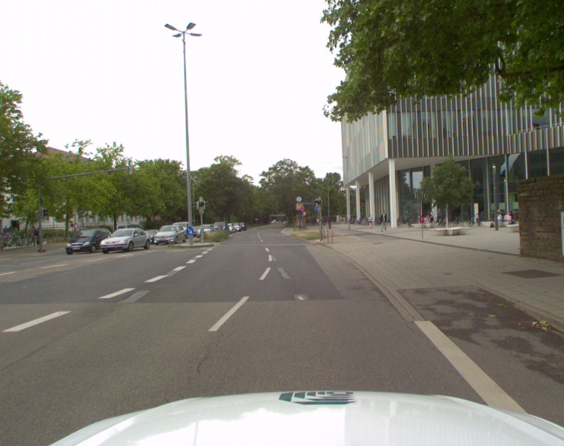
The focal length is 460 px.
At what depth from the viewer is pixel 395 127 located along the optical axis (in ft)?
173

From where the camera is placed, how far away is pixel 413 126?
52.2 m

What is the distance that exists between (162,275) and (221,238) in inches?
942

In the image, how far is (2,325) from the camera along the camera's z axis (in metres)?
7.13

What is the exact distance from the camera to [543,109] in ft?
57.9

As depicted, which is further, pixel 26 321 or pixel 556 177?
pixel 556 177

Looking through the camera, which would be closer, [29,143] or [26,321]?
[26,321]

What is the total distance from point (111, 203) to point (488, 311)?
57.3 m

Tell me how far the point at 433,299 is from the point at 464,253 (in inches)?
332

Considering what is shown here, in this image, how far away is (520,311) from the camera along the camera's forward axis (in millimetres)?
6985

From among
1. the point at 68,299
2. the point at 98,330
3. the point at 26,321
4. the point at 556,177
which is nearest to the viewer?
the point at 98,330

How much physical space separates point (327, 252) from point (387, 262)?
6.76m

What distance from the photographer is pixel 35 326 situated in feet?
23.2

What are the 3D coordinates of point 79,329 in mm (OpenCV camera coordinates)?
(-2853, 1502, 6695)

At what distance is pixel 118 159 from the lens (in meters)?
61.7

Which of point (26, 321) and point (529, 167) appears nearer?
point (26, 321)

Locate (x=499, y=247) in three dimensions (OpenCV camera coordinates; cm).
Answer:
(828, 93, 1680)

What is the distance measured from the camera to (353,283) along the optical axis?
10.6 metres

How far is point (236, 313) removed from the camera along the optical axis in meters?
7.47

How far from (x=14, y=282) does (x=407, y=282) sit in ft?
34.3

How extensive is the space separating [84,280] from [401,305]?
9.01 m

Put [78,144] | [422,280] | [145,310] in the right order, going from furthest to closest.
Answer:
[78,144]
[422,280]
[145,310]

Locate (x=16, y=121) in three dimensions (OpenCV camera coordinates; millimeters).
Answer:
(-18952, -7170, 34010)
